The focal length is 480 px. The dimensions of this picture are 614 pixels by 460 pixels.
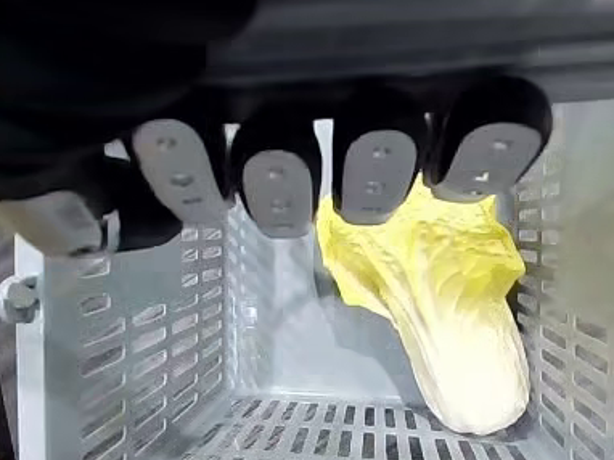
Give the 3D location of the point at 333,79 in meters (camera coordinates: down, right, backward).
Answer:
(-0.023, 0.004, -0.075)

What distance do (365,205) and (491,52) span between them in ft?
0.123

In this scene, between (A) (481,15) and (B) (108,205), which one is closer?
(A) (481,15)

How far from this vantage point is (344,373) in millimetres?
362

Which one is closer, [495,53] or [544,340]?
[495,53]

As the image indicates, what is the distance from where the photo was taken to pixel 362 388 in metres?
0.358

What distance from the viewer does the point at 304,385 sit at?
367 mm

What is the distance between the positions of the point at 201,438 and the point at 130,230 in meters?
0.230

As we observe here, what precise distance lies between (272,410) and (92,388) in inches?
5.87

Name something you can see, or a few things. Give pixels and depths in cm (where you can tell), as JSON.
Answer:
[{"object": "grey plastic basket", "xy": [153, 365], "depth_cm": 26.5}, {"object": "pale yellow cabbage", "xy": [446, 301]}]

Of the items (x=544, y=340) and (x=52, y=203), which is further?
(x=544, y=340)

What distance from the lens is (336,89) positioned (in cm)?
7.9

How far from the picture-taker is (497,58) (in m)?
0.070

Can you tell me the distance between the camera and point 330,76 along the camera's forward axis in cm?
7.4

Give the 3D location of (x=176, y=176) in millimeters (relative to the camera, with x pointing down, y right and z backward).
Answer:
(-10, -24, -88)

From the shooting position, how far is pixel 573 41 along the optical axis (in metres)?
0.065

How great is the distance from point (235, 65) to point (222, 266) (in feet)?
0.990

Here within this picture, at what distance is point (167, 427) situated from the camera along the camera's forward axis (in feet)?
0.896
